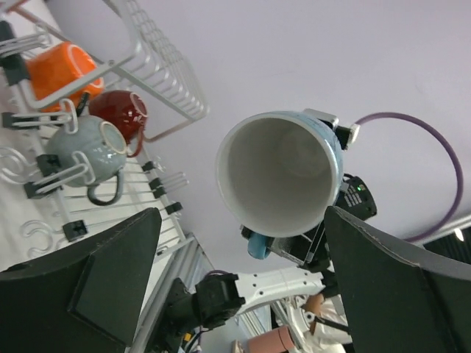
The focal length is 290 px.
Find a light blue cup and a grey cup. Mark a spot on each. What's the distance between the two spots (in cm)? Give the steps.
Light blue cup: pixel (280, 163), depth ≈ 24.0 cm
Grey cup: pixel (97, 139), depth ≈ 38.4 cm
Difference across the image ≈ 22.9 cm
Depth difference = 38.4 - 24.0 = 14.4 cm
Straight-line distance = √(difference across the image² + depth difference²) = √(22.9² + 14.4²) = 27.1 cm
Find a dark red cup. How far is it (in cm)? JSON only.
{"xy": [121, 108], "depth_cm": 55.6}
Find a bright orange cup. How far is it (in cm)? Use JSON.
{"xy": [62, 64], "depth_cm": 40.6}
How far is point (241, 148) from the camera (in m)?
0.20
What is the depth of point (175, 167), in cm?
81.2
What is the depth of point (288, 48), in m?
0.72
